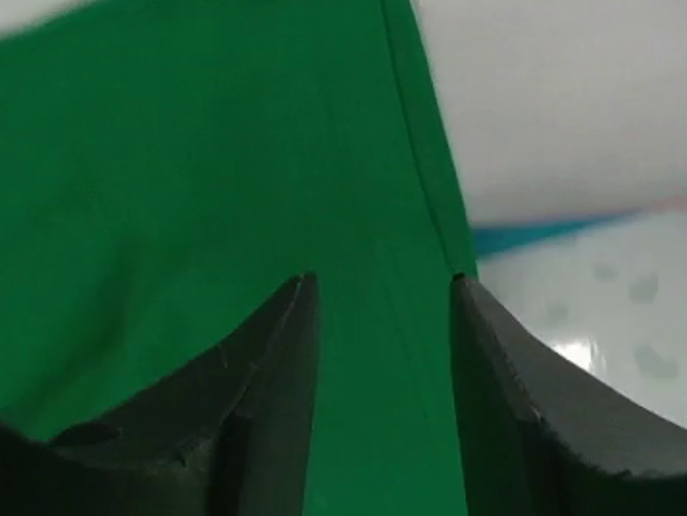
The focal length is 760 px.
Which is the closer of the two, the surface at x=39, y=384 or the surface at x=331, y=74?
=> the surface at x=331, y=74
Which is the closer of the two, the surface at x=616, y=27 or the surface at x=226, y=87?
=> the surface at x=616, y=27
How far does the surface at x=120, y=124 lie from the point of view of this shot?
=> 24.6 cm
